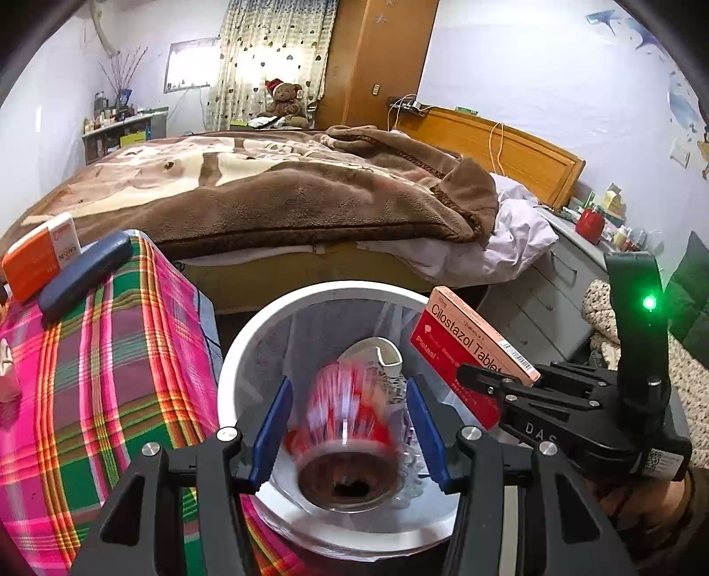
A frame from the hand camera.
Input: Please tell me the depth of the spot at 239,367 as seen from the camera.
Output: About 18.3 cm
Input: Please tell me the depth of the spot at 339,156 as seen from the camera.
Output: About 107.1 cm
Input: Please tell me the depth of the spot at 460,336 as seen from the camera.
Output: About 19.5 cm
Input: Please tell me the depth of the spot at 389,206 as seen from the camera.
Output: About 56.9 cm
Input: Please tell me the depth of the spot at 173,124 as seen from the camera.
Output: About 160.5 cm
